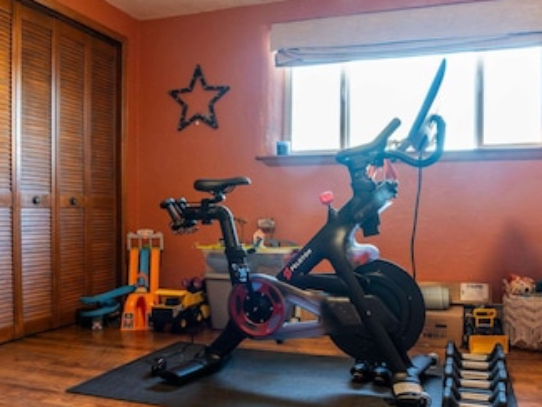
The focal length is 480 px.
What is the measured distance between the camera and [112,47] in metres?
3.76

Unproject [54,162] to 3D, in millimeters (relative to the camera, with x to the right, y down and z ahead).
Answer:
(-1416, -269, 3266)

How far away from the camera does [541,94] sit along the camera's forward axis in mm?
2995

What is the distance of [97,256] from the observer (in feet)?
11.8

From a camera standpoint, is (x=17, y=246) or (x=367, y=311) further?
(x=17, y=246)

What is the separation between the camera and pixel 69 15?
329 cm

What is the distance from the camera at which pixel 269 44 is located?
3.53m

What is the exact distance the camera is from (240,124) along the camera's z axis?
141 inches

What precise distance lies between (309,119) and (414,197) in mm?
967

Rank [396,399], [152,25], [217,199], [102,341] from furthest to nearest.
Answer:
[152,25] > [102,341] > [217,199] > [396,399]

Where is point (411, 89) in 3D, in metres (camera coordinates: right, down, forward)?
(0.97, -0.78, 3.26)

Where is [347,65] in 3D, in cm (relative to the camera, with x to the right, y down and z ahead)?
(56, -99, 343)

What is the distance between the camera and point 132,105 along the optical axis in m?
3.88

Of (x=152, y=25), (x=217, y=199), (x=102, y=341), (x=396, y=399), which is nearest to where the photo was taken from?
(x=396, y=399)

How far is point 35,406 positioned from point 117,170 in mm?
2135

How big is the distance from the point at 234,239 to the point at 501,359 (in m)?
1.35

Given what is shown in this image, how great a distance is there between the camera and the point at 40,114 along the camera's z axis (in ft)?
10.4

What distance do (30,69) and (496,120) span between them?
9.81 ft

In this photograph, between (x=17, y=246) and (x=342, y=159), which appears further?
(x=17, y=246)

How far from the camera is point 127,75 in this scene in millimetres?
3815

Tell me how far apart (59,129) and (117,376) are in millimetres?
1784

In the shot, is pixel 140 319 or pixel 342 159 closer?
pixel 342 159

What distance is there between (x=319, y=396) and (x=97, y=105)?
266 cm
